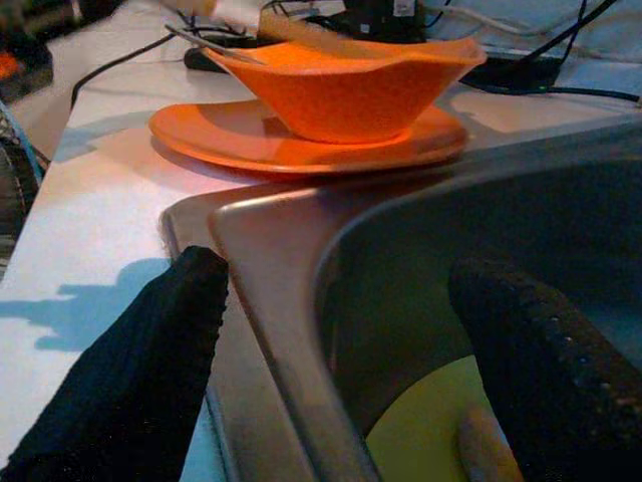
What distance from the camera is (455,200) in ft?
0.837

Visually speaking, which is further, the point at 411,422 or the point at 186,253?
the point at 411,422

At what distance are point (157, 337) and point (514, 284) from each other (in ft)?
0.216

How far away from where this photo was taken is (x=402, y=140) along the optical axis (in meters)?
0.272

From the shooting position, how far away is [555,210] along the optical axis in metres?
0.293

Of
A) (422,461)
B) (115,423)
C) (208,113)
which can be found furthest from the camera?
(208,113)

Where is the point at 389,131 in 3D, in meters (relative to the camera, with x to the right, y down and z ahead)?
(0.046, -0.067, 0.259)

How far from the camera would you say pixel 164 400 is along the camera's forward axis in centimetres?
6.6

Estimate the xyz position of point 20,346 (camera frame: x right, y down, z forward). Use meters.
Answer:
(-0.101, 0.038, 0.136)

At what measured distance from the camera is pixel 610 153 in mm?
298

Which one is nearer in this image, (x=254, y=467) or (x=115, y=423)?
(x=115, y=423)

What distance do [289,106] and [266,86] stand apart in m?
0.019

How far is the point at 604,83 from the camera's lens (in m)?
0.428

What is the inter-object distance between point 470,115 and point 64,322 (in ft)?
1.215

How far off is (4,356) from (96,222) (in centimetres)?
9.2

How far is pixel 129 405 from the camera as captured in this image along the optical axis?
0.058m

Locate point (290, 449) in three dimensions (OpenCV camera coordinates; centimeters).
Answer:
(-0.7, 5.4, 10.1)

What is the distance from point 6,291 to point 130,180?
0.364 feet

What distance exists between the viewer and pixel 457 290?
0.325ft

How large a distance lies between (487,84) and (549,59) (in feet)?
0.233

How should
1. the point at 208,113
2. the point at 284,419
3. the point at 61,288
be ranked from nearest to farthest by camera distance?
1. the point at 284,419
2. the point at 61,288
3. the point at 208,113

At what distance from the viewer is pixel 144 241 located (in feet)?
0.631

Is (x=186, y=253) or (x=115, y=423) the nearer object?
(x=115, y=423)
